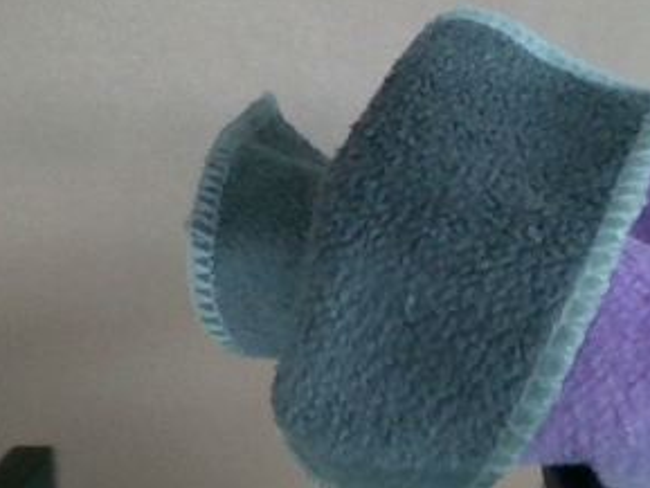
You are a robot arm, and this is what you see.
In the depth comparison of pixel [136, 378] and pixel [489, 151], the closer one is pixel [489, 151].
Comparing how far pixel [185, 327] and pixel [545, 194] are from the camera, the nearer is pixel [545, 194].
The straight-line distance between pixel [136, 378] and pixel [489, 151] is 40.9 cm.
Ranking pixel [520, 46] and pixel [127, 327] by depth, the farther comes out as pixel [127, 327].
The depth of pixel [381, 318] is 13.2 cm.
The distance separating pixel [127, 327] and pixel [520, 46] is roughly 39.5 cm.
A straight line from pixel [545, 194] to pixel [185, 327] would be 41.2 cm long.
